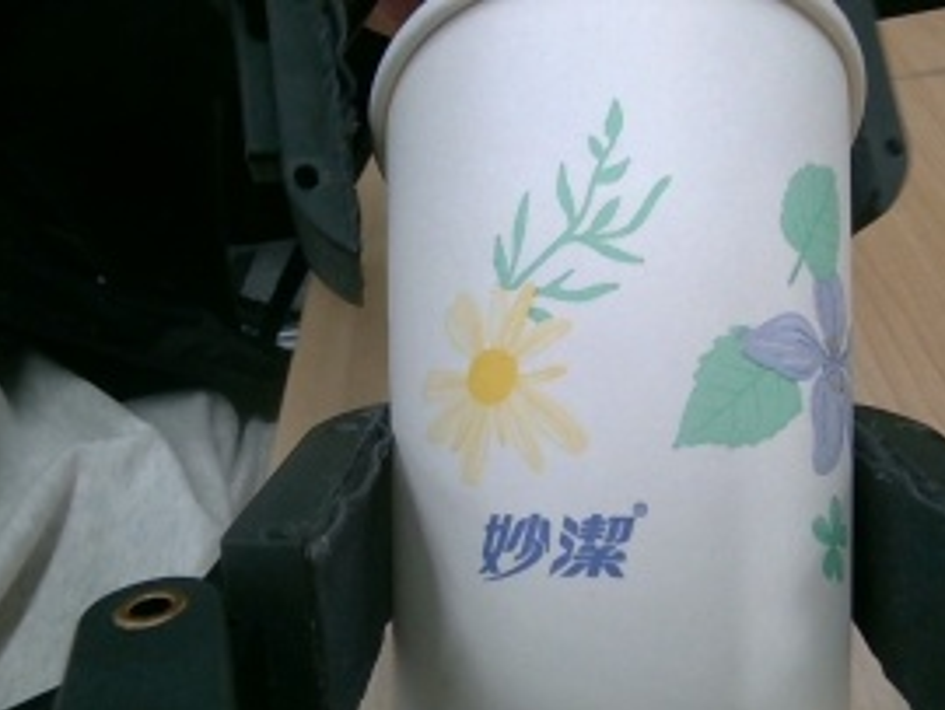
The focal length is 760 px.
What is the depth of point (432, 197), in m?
0.080
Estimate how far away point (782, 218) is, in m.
0.076
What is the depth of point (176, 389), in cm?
34.3
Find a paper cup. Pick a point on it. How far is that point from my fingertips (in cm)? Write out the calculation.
Where the fingertips would meet: pixel (611, 463), depth ≈ 11.2 cm
Paper cup: pixel (617, 131), depth ≈ 7.3 cm
Forward = object depth - fingertip depth = 7.3 - 11.2 = -3.9 cm
Right of the fingertips ≈ -0.2 cm
Down from the fingertips ≈ -3.4 cm
Distance = √(forward² + right² + down²) = √((-3.9)² + (-0.2)² + (-3.4)²) = 5.2 cm
